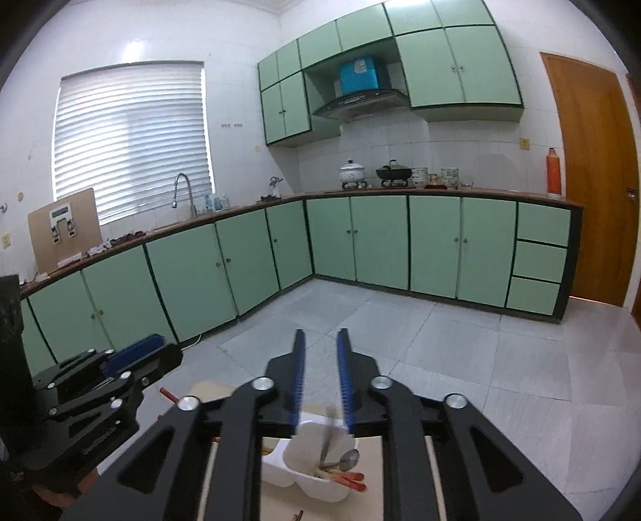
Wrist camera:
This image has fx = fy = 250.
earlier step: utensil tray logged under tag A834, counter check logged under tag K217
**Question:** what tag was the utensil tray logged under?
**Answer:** the utensil tray was logged under tag A834.

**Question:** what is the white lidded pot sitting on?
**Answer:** the kitchen counter, on a stove

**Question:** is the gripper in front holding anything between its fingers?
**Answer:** no, its fingers are open and empty

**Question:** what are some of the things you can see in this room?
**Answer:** cabinets, window blinds, faucet, pots, range hood, wooden door, spoons

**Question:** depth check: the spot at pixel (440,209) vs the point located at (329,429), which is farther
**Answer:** the spot at pixel (440,209)

